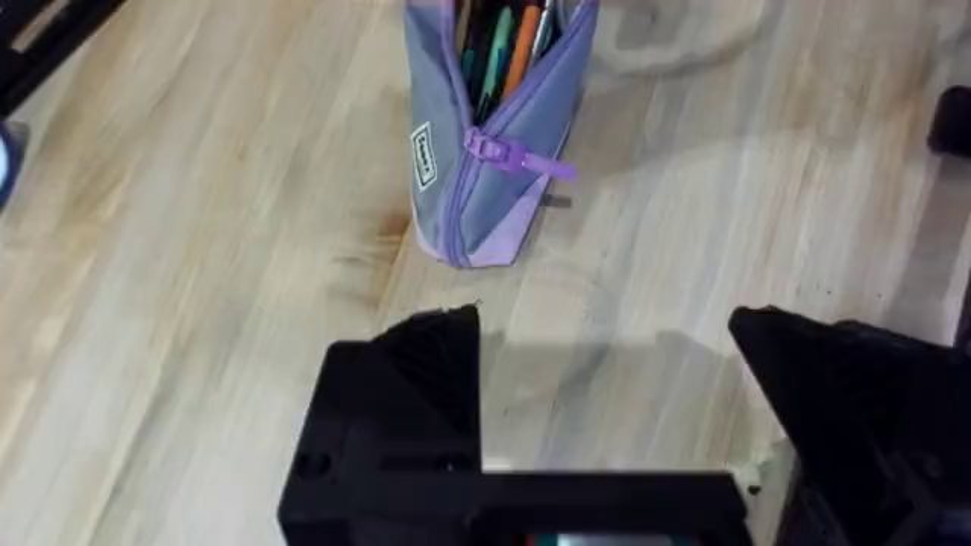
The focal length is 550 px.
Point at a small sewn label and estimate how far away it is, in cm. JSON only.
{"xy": [427, 169], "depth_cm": 35.1}
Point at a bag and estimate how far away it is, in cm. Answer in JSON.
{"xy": [487, 166], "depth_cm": 31.4}
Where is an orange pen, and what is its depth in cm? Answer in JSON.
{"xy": [524, 53], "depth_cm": 36.3}
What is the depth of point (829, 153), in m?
0.373
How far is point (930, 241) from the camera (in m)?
0.356
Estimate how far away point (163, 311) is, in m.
0.412
